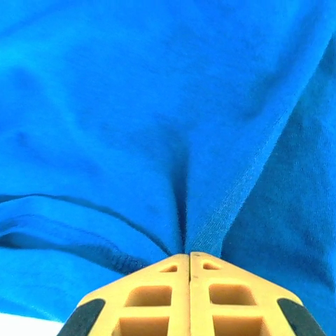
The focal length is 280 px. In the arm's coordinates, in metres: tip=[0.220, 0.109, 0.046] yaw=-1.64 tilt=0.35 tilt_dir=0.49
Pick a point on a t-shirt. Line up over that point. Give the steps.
T-shirt: at (173, 105)
Spot straight below the gripper: (195, 252)
Error right in the image ≈ -0.010 m
Error up in the image ≈ 0.055 m
Image right, in the arm's axes = (cos(yaw), sin(yaw)) = (cos(-1.64), sin(-1.64)) = (-0.069, -0.998)
Image up, in the arm's axes = (-sin(yaw), cos(yaw)) = (0.998, -0.069)
Move = error right * image right + error up * image up = -0.010 * (-0.069, -0.998) + 0.055 * (0.998, -0.069) = (0.056, 0.006) m
New position = tip + move = (0.220, 0.109) + (0.056, 0.006) = (0.276, 0.115) m
Length of the move = sqrt(0.056^2 + 0.006^2) = 0.056 m
Already lined up (within 0.02 m)? 0.056 >= 0.02, so no
